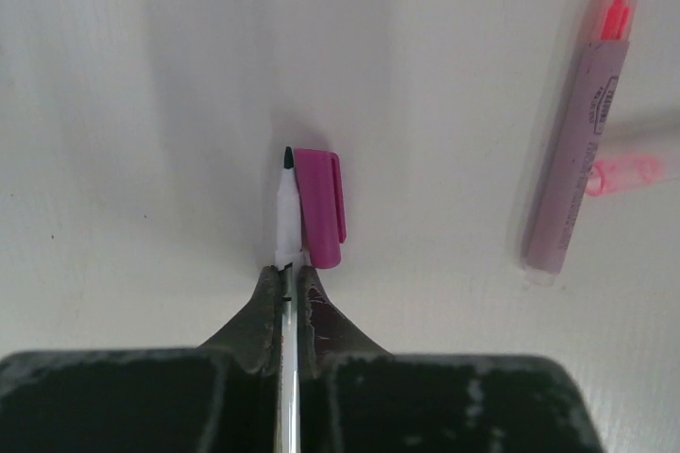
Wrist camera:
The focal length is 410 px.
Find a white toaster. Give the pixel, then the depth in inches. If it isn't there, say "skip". skip
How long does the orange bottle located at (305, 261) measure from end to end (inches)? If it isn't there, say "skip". skip
Point to a magenta cap, then give the depth in inches. If it isn't there, say "skip". (320, 208), 5.2 in
At which pixel can you see a white pen, and how far away, in inches? If it isn't there, say "skip". (284, 212), 5.4 in
Find a pinkish pen and give the pixel. If it isn't there, say "skip". (577, 160)
